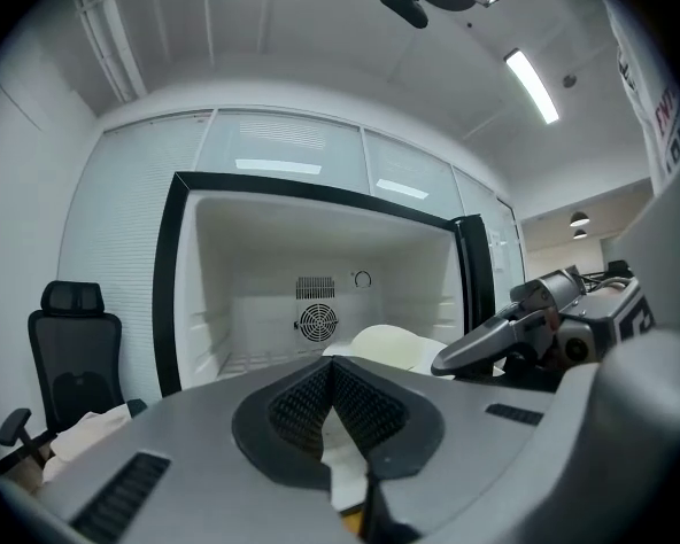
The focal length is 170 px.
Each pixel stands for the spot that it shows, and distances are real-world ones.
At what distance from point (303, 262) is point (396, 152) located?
1.378m

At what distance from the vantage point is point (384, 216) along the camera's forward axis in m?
0.198

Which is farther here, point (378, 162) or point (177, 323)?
point (378, 162)

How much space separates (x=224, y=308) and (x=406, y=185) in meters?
1.341

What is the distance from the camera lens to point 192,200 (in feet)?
0.373

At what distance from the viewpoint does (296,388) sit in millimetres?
70

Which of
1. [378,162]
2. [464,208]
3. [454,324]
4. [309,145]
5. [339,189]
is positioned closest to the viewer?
[339,189]

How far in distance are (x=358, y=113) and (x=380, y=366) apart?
5.706 ft

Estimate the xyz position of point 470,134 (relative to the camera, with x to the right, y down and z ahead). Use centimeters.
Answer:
(165.6, -171.8, 155.2)

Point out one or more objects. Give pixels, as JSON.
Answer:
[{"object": "plate", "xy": [395, 347]}]

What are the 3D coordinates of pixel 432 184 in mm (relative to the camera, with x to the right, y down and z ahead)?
(788, -743, 1292)

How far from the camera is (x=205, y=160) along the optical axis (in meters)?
0.709

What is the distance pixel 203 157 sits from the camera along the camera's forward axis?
2.322 feet

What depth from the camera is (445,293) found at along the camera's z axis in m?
0.272

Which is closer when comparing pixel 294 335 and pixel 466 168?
pixel 294 335

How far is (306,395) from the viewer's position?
0.249 ft

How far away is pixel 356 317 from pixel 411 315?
0.400 ft

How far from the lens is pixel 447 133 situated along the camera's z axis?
156.8cm
